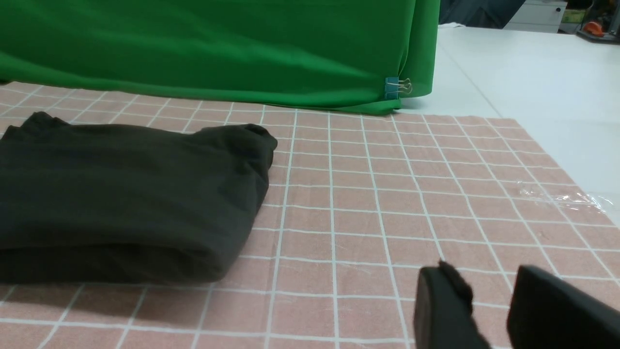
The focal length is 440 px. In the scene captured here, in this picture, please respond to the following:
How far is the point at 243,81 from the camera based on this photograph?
654 mm

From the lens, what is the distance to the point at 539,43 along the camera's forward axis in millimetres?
1131

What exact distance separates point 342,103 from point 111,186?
0.379 meters

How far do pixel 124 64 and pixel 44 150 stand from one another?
259 millimetres

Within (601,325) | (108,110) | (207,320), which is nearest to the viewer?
(601,325)

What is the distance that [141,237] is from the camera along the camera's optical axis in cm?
29.8

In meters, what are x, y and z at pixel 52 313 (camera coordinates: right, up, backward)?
(-0.187, -0.092, -0.310)

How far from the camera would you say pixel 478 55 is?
0.992 m

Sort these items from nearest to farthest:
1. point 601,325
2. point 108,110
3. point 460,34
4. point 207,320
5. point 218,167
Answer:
point 601,325
point 207,320
point 218,167
point 108,110
point 460,34

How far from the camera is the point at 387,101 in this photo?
65.8 centimetres

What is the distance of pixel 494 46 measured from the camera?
1.067 meters

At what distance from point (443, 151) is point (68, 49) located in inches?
21.55

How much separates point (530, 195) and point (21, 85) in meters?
0.709

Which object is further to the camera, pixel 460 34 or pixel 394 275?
pixel 460 34

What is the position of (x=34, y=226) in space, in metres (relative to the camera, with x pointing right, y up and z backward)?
(-0.196, -0.030, -0.304)

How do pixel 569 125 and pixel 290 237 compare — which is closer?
pixel 290 237

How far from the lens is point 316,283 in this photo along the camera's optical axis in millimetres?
351

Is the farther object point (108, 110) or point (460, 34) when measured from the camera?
point (460, 34)

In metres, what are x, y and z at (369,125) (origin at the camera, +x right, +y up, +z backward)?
(0.072, 0.081, -0.623)

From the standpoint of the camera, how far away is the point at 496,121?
66.4cm

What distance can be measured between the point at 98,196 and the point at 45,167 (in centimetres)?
9.7

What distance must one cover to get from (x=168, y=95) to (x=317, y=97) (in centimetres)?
22.2

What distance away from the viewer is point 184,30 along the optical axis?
0.627 meters
